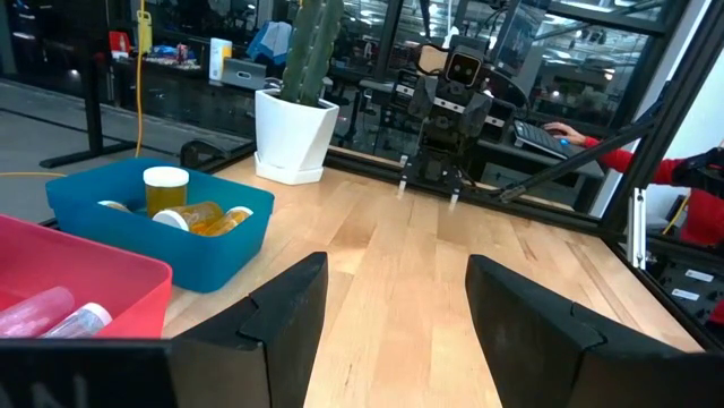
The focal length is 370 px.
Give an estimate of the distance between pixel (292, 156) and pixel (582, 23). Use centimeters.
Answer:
That's roughly 307 cm.
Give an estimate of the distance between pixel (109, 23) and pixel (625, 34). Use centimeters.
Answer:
That's roughly 354 cm.
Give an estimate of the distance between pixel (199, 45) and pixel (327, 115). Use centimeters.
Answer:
That's roughly 198 cm.
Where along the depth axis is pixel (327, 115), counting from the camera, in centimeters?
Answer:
Depth: 62 cm.
